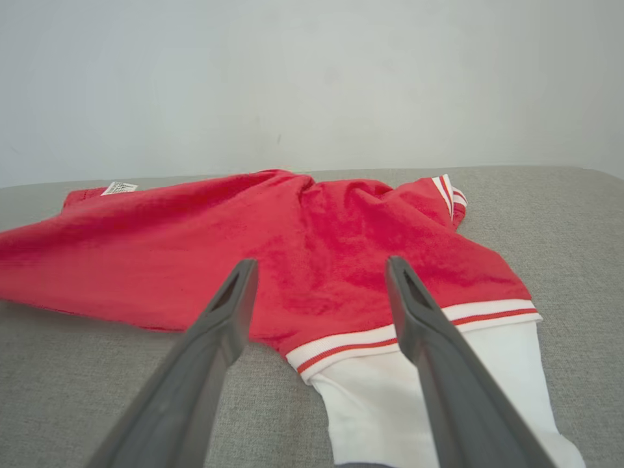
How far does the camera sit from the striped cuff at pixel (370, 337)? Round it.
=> About 0.19 m.
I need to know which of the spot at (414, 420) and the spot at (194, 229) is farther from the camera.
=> That would be the spot at (194, 229).
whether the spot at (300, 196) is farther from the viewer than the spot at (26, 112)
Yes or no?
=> No.
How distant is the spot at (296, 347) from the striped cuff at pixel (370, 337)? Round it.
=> 0.05 m
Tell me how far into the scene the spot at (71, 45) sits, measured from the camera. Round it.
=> Depth: 0.59 m.
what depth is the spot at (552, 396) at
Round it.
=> About 0.16 m.
